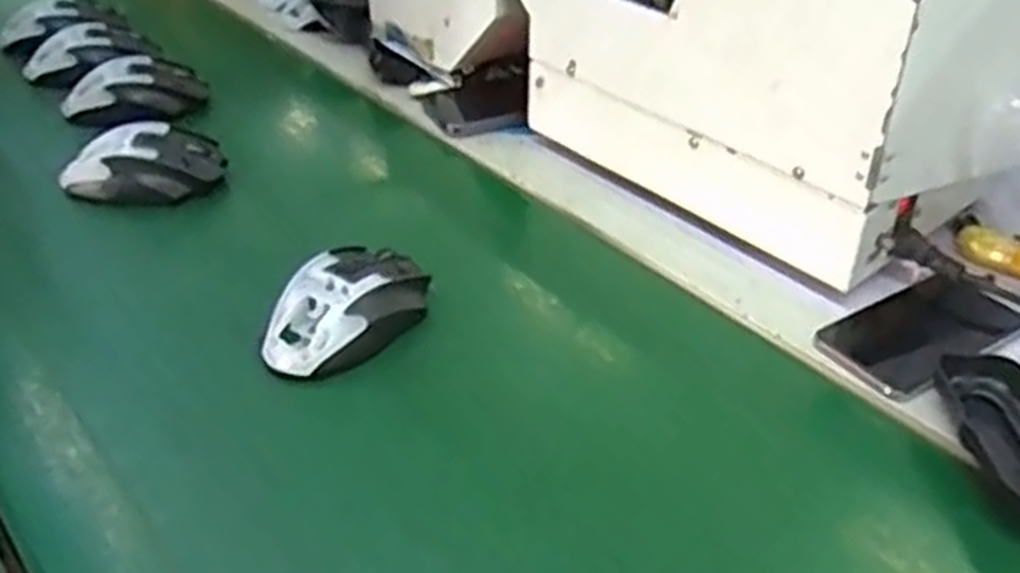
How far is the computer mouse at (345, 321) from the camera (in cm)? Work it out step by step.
Edges: (264, 366), (409, 256)
True size ≈ 11.2 cm
Apparent size = √((409 − 264)² + (366 − 256)²) = 182 px
Focal length ≈ 920 px
Depth = focal length × true size ÷ apparent size = 920 × 11.2 ÷ 182 = 56.6 cm
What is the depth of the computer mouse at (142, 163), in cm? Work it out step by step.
Edges: (62, 169), (227, 169)
True size ≈ 12.7 cm
Apparent size = 227 − 62 = 165 px
Depth = focal length × true size ÷ apparent size = 920 × 12.7 ÷ 165 = 70.8 cm
